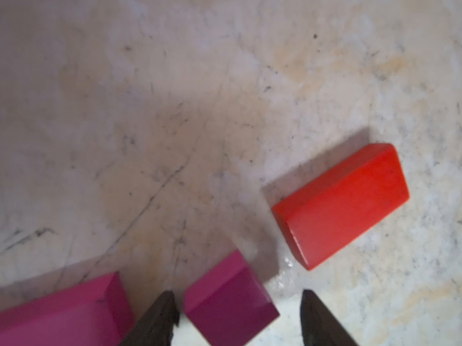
the small magenta square block near [229, 308]_width = 3.1 centimetres
